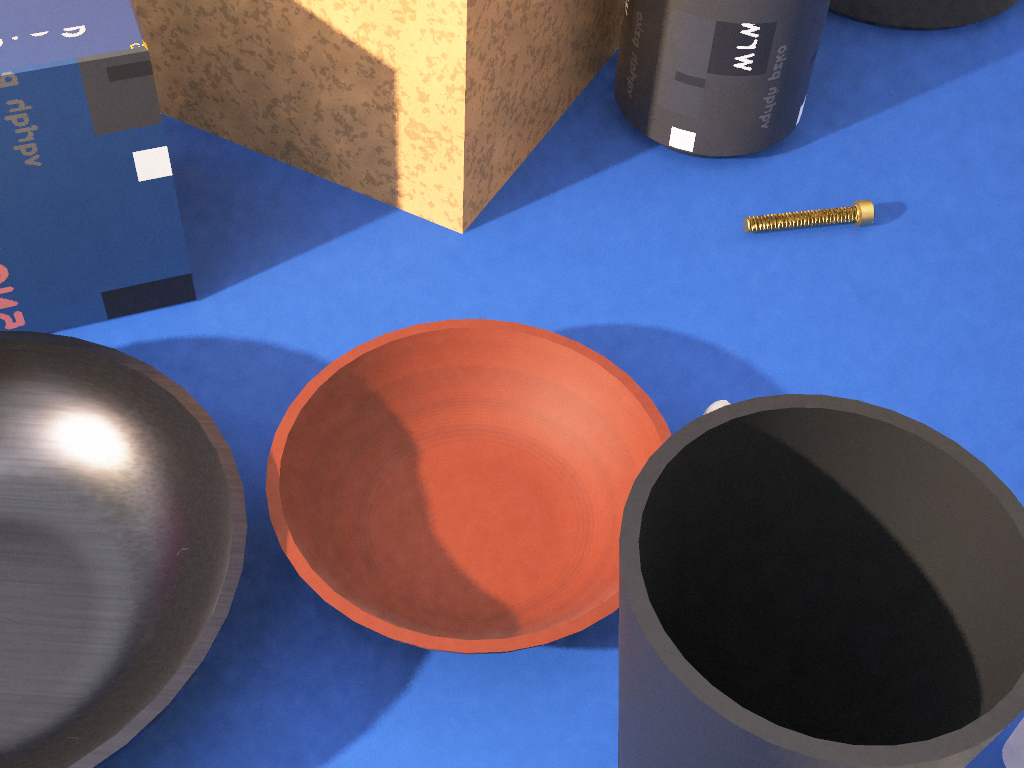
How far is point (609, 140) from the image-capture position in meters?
0.428

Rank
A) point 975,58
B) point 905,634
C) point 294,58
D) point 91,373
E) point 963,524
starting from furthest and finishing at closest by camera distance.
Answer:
point 975,58 → point 294,58 → point 91,373 → point 905,634 → point 963,524

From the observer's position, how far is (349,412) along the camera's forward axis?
329 mm

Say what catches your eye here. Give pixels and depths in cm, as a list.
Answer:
- bowl (462, 484): 33.1 cm

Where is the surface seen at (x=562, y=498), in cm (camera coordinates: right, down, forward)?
(1.2, 2.8, 33.0)

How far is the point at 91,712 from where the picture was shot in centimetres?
28.4

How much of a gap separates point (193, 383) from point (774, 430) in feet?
0.591

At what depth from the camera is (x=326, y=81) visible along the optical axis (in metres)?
0.381

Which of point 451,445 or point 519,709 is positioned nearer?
point 519,709

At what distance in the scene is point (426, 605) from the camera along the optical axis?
1.008 feet

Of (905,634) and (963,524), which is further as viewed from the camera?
(905,634)

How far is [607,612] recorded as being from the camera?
284mm

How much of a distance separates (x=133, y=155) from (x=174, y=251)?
0.112 feet

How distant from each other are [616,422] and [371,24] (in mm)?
126

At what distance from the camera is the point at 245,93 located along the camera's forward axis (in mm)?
401

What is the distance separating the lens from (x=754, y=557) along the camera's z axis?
252mm

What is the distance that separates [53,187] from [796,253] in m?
0.208

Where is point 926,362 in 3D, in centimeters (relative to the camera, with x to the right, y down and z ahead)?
(11.4, -0.6, 37.0)
